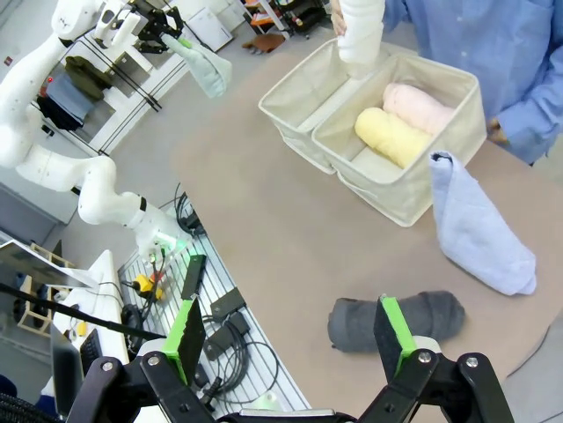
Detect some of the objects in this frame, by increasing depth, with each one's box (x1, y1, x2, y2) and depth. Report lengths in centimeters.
- dark gray rolled towel: [328, 291, 465, 352]; 39.6 cm
- light blue towel: [430, 152, 537, 295]; 40.0 cm
- beige fabric storage bin: [312, 54, 486, 226]; 49.1 cm
- pink rolled towel: [383, 83, 455, 135]; 57.9 cm
- yellow rolled towel: [355, 108, 432, 168]; 59.5 cm
- light blue towel: [161, 34, 232, 98]; 66.6 cm
- computer monitor: [50, 324, 84, 417]; 78.6 cm
- beige fabric storage bin: [259, 39, 367, 174]; 79.2 cm
- computer monitor: [0, 240, 98, 292]; 81.7 cm
- light blue towel: [47, 73, 94, 123]; 307.1 cm
- dark green garment: [65, 56, 113, 101]; 316.6 cm

